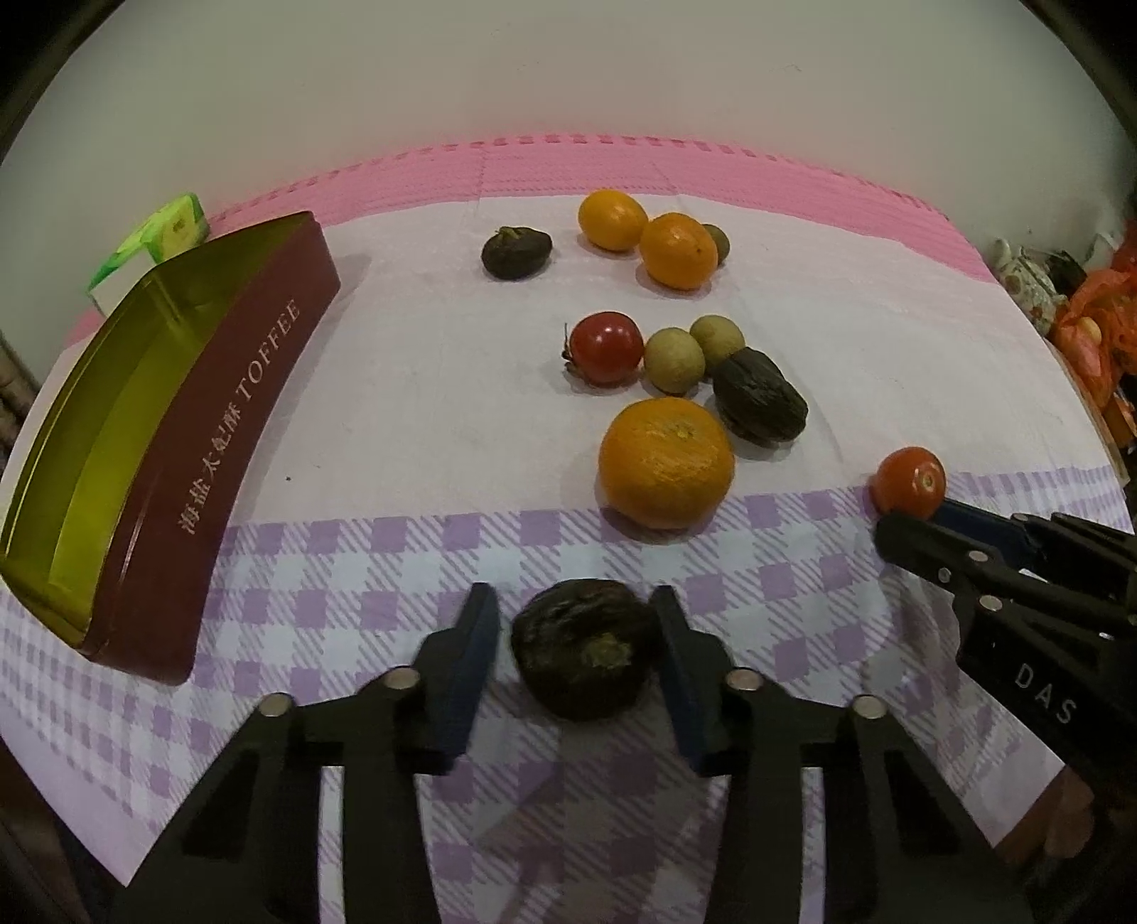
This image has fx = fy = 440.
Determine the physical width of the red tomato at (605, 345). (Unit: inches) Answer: 1.1 in
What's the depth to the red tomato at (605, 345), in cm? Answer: 15.3 cm
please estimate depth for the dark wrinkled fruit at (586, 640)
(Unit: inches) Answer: 3.8 in
